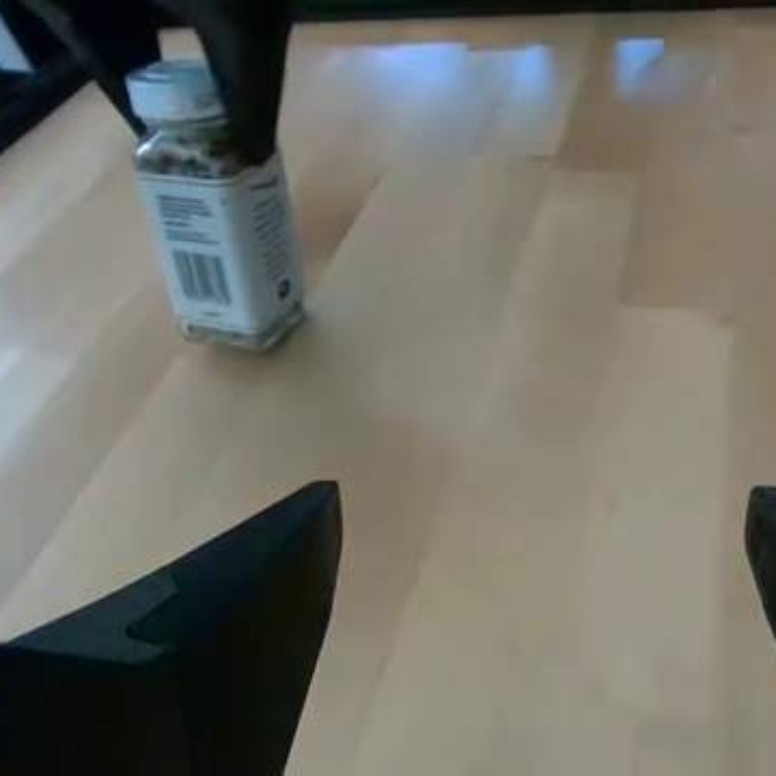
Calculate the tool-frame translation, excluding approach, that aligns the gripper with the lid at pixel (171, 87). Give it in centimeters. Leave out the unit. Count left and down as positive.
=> +11.0, -7.3
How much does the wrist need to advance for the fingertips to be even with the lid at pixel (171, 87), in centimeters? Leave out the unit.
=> 16.1
